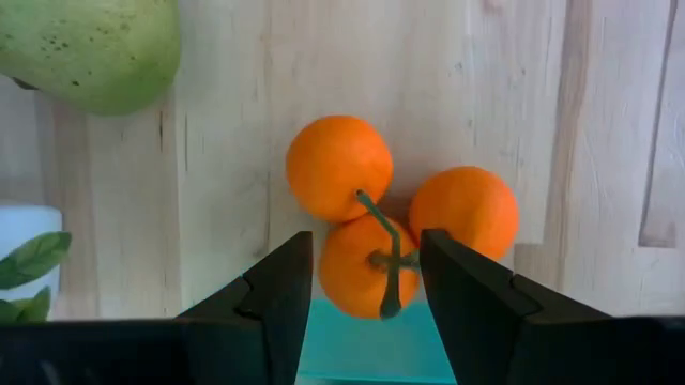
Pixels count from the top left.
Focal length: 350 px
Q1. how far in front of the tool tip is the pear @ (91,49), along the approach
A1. approximately 19 millimeters

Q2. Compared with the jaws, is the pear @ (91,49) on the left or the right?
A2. left

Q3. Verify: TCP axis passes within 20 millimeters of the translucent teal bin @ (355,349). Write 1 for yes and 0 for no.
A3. 0

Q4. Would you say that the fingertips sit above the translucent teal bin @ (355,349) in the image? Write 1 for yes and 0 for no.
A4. 1

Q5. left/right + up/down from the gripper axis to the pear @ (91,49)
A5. left by 88 millimeters / up by 59 millimeters

